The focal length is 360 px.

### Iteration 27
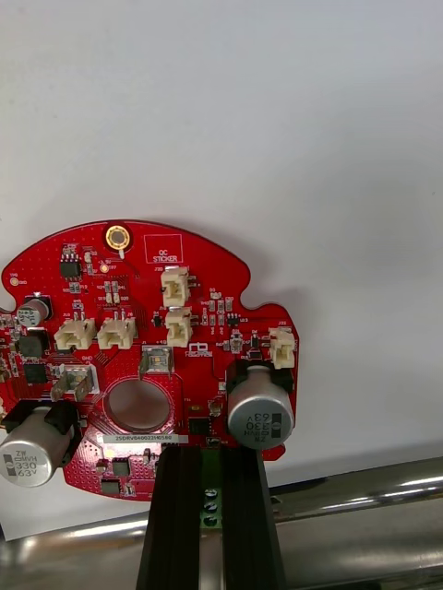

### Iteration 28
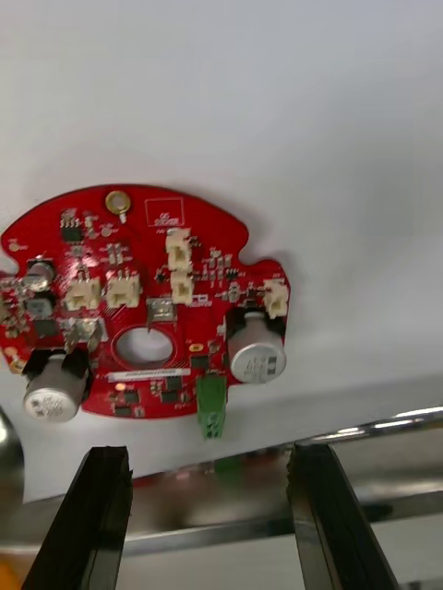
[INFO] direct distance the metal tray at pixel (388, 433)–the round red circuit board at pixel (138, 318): 104 millimetres.
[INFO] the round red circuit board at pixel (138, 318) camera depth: 110 millimetres.
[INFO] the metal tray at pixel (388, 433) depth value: 137 millimetres.
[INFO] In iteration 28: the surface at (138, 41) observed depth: 89 millimetres.
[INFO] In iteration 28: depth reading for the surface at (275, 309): 103 millimetres.
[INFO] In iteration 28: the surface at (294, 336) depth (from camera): 127 millimetres.
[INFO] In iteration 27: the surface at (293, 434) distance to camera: 135 millimetres.
